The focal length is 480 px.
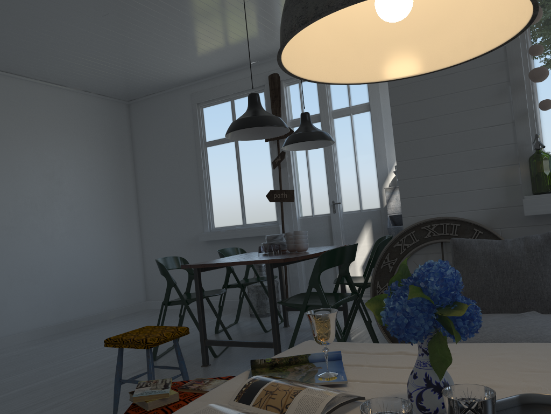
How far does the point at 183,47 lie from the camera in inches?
248

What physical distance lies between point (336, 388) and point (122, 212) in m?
7.33

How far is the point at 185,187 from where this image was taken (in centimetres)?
789

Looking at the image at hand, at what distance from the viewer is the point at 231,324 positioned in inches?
242

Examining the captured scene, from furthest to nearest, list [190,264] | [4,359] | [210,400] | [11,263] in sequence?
[11,263], [4,359], [190,264], [210,400]

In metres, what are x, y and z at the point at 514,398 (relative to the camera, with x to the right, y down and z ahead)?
(0.54, 0.42, 1.09)

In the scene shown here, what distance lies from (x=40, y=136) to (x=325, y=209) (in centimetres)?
425

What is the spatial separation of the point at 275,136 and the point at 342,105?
191 centimetres

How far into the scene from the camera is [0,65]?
248 inches

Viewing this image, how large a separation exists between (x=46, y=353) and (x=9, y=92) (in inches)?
142

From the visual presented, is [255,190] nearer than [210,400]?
No

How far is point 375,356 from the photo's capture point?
1.63 m

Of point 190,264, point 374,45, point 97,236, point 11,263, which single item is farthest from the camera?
point 97,236

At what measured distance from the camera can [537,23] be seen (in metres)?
3.36

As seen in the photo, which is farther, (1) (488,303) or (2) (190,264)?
(2) (190,264)

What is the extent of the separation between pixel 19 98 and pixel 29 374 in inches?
157

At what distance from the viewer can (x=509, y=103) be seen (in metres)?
3.40

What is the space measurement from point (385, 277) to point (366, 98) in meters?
3.35

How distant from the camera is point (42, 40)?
18.6ft

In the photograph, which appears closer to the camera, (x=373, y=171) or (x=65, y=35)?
(x=65, y=35)

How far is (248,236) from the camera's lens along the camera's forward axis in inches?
280

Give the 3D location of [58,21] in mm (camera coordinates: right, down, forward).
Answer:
(-2376, -2128, 5234)

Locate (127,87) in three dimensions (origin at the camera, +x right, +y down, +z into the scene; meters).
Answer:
(-2.38, -2.06, 7.70)
